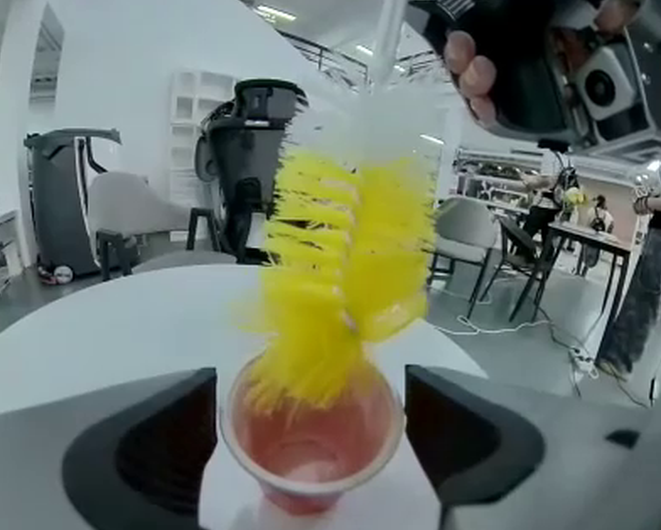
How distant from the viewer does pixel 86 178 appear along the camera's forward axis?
1.26 metres

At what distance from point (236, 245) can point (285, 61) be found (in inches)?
125.38

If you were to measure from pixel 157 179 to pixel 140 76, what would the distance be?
1204 mm

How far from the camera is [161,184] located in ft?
8.15

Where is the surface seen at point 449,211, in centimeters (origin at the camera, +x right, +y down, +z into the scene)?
(72.9, -31.8, 146.0)

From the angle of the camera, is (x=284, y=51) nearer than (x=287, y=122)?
No

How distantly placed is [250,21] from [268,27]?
272mm

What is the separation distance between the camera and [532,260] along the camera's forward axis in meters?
1.63

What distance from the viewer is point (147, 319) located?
256 mm

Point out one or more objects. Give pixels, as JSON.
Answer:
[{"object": "cup", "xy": [309, 461]}]

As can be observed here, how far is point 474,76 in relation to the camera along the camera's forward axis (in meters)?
0.10

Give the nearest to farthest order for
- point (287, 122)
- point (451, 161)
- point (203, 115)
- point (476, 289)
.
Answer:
1. point (287, 122)
2. point (476, 289)
3. point (203, 115)
4. point (451, 161)

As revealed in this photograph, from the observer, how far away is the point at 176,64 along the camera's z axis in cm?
208.9

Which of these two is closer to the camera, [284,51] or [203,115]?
[203,115]

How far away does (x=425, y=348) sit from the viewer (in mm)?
267

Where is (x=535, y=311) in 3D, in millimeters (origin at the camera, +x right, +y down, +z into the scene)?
(1611, 385, 1707)

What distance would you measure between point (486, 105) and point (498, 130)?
0.079ft

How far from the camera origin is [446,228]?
59.15 inches
